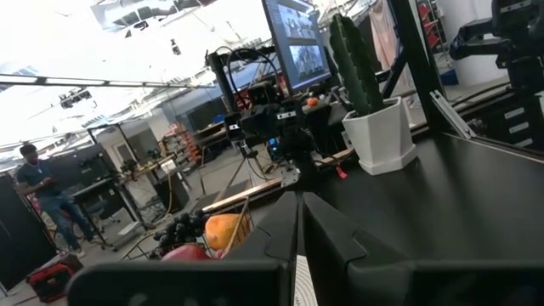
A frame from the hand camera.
Please report the distance between the lens and the spot at pixel 472,206.
Approximately 12.9 inches.
Find the distance between the spot at pixel 461,224 and the spot at pixel 472,206.
Roughly 1.3 inches.
Is the spot at pixel 474,270 nearer than 1.9 inches to the camera or not? Write 1 for yes and 0 for no.
1
What's the camera depth reading for the spot at pixel 368,247?
2.5 inches, roughly.
Which is farther from the spot the photo was taken from, the spot at pixel 509,229 or the spot at pixel 148,33?
That's the spot at pixel 148,33.
